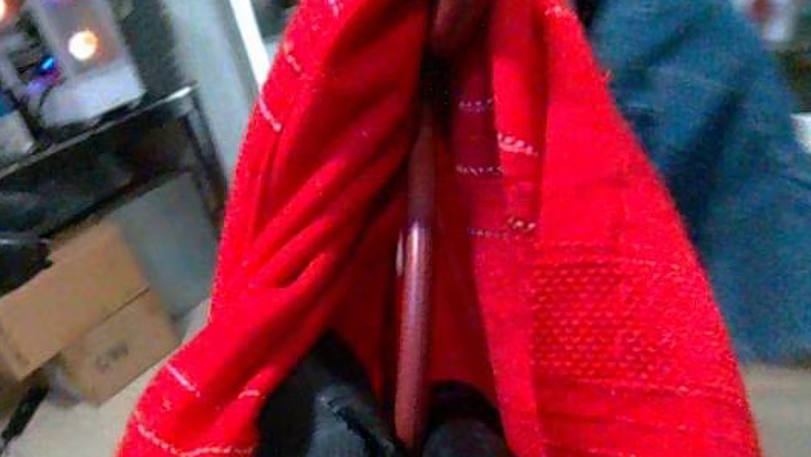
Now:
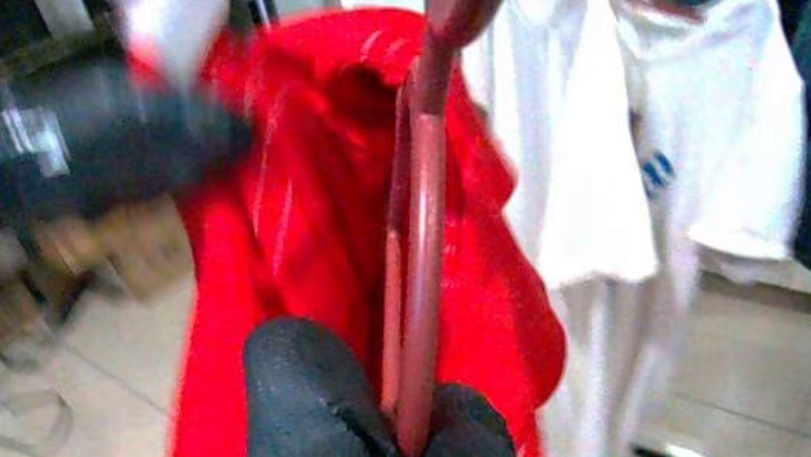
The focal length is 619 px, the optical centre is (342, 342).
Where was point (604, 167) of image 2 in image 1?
hidden
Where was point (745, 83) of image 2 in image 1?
hidden
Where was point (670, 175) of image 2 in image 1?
hidden
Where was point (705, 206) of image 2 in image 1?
hidden
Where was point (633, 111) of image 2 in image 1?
hidden
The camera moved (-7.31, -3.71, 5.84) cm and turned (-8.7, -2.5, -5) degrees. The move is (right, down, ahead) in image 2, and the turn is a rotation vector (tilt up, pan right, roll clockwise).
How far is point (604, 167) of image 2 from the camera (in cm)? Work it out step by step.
Same point in image 1: hidden, so can't triangulate
Estimated depth ≈ 50.7 cm
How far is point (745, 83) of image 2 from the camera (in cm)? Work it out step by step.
Same point in image 1: hidden, so can't triangulate
Estimated depth ≈ 43.9 cm
